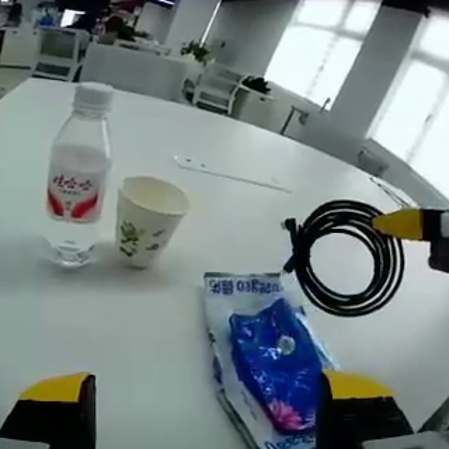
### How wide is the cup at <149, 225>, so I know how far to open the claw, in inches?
2.3 in

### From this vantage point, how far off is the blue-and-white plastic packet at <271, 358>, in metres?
0.261 m

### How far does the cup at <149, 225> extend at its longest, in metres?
0.093 m

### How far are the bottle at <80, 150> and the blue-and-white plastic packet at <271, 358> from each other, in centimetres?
24.6 cm

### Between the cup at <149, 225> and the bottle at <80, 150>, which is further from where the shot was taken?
the cup

